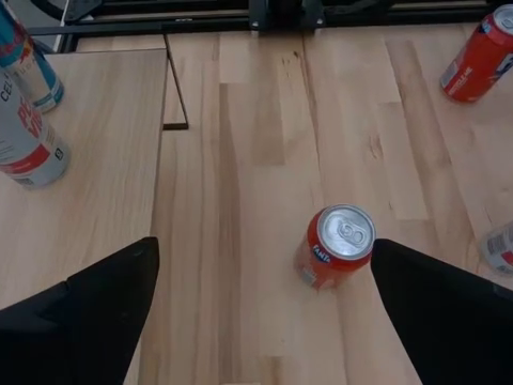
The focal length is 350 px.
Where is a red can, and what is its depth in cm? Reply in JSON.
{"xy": [504, 35], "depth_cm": 41.9}
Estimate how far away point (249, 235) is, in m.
0.445
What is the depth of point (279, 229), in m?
0.447
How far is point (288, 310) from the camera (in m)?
0.405
